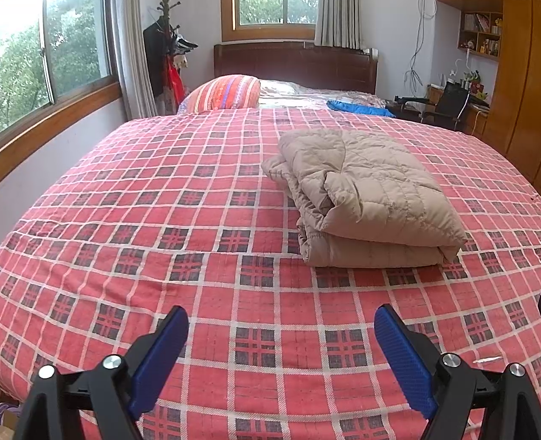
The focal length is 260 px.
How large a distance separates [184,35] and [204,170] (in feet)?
9.225

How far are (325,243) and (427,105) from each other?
290.6 centimetres

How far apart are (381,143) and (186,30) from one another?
2.971m

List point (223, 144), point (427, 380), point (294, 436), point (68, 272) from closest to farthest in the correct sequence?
point (427, 380) < point (294, 436) < point (68, 272) < point (223, 144)

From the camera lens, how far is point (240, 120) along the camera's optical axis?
0.767 m

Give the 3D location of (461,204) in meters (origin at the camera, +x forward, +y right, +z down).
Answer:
(0.408, 0.370, -0.035)

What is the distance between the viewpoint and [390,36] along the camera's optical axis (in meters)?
2.155

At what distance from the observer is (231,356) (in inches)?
8.62

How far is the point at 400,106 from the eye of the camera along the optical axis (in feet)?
7.754

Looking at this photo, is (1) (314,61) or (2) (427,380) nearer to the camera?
(2) (427,380)

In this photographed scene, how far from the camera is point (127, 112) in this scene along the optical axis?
5.703 ft

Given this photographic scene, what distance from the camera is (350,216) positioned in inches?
9.95

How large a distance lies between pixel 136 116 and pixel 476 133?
290.8 cm

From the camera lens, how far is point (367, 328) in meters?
0.238

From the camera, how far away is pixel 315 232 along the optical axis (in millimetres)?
294

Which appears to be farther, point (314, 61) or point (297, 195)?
point (314, 61)

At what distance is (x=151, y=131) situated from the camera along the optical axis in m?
0.761

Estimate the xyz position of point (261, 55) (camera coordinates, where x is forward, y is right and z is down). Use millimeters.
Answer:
(2432, -110, -1783)

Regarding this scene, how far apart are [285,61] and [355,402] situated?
2946 millimetres

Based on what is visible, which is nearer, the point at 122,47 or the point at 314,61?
the point at 122,47

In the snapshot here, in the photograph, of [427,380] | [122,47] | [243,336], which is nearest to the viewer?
[427,380]

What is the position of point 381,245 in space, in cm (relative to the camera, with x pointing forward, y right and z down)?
(28.5, 12.9, 2.8)

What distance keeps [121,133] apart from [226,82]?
1.027 metres
